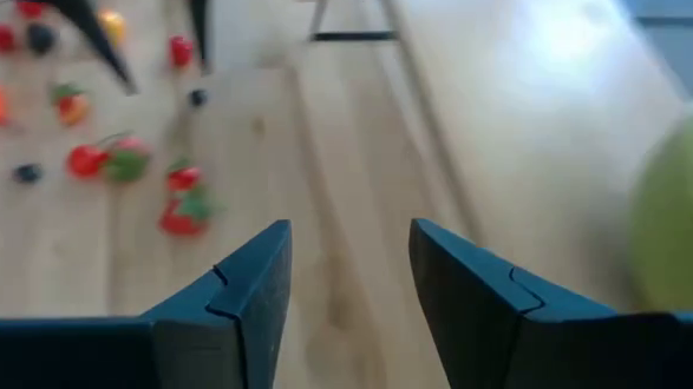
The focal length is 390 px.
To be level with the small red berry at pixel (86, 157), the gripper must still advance 184 mm.
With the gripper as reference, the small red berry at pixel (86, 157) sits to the left.
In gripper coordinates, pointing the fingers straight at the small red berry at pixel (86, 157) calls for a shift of 190 mm left and 34 mm down.
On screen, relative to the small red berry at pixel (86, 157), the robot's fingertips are lower.
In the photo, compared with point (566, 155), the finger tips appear lower.
